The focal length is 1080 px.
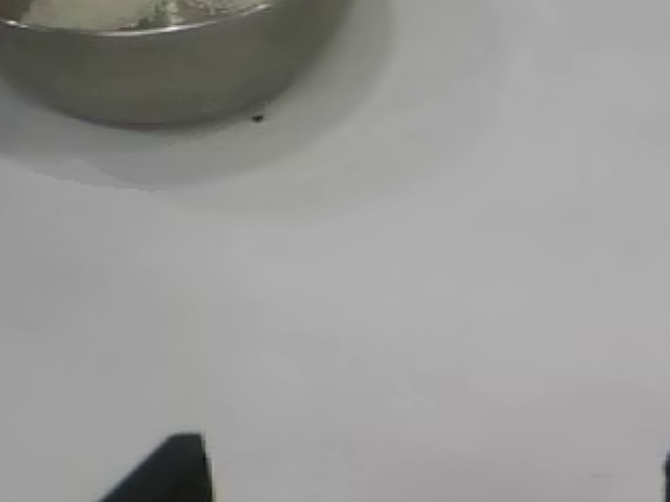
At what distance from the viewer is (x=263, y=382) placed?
0.392m

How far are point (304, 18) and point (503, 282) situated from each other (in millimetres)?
132

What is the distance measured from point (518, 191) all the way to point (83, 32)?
18.0cm

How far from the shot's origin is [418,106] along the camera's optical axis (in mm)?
481

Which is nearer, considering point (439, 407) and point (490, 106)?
point (439, 407)

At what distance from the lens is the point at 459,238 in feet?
1.413

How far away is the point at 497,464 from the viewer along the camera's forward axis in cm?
36.6

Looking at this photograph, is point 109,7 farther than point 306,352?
Yes

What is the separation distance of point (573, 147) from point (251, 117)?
14.1 cm

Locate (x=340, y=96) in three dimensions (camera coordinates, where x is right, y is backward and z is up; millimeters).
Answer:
(2, -487, 69)

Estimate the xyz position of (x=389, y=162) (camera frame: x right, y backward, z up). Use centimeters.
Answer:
(2.3, -45.9, 3.8)

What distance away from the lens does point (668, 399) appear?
0.379 m

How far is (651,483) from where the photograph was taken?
0.359m

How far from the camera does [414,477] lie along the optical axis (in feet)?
1.197

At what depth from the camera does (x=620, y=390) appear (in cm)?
38.2

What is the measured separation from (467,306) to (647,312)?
0.069 metres

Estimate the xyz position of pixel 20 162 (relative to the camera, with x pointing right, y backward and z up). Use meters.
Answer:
(-0.129, -0.466, 0.037)

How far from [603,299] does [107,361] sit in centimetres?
18.4

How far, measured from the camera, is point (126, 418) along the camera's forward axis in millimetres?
385

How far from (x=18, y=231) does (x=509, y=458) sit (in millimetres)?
212
